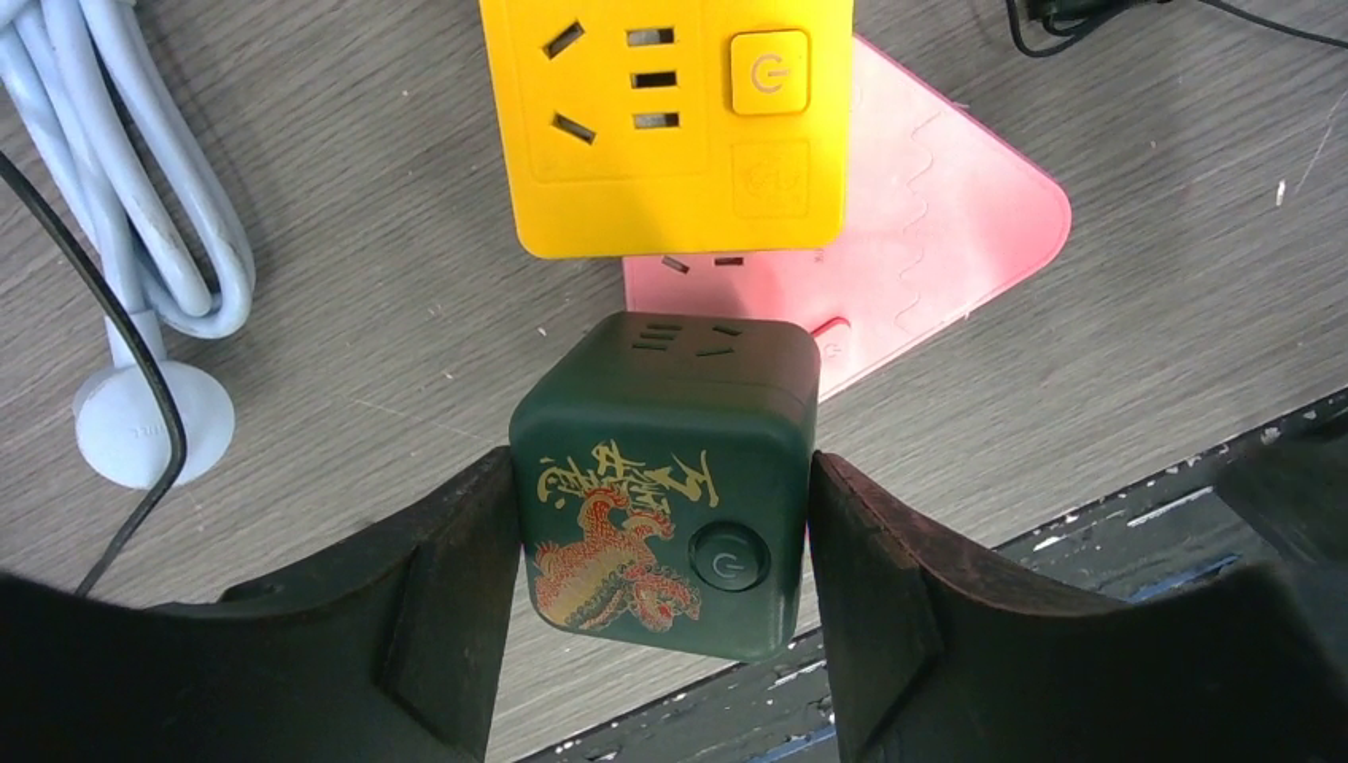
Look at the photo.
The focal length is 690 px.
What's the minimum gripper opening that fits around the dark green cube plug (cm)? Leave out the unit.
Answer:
5.4
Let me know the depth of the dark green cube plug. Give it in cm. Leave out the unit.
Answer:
12.1
